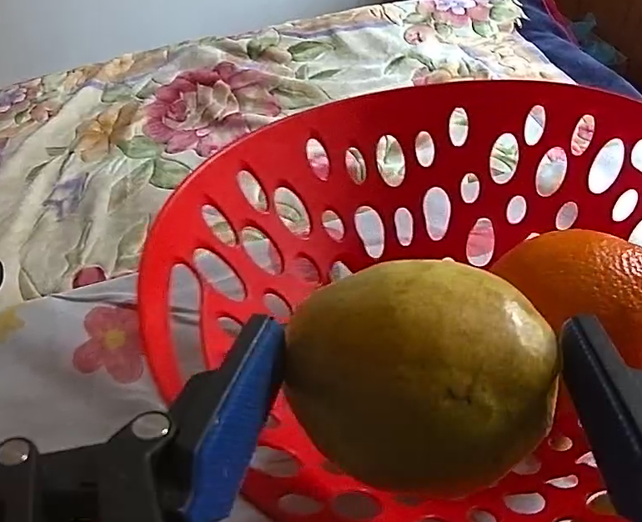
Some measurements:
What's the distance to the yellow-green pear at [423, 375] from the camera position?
9.6 cm
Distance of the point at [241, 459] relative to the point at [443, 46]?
106.8 cm
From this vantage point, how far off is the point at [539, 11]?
109.2 cm
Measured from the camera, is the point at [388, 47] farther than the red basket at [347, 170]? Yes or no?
yes
